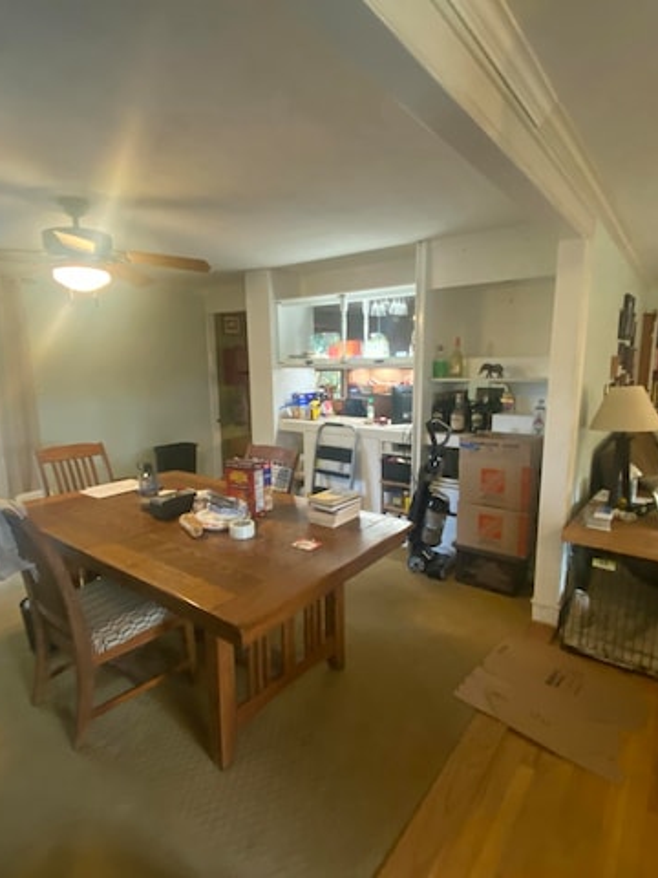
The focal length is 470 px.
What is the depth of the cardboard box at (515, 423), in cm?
318.9
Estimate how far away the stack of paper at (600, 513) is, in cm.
248.5
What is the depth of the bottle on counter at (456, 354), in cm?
353.1
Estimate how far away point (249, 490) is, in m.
2.225
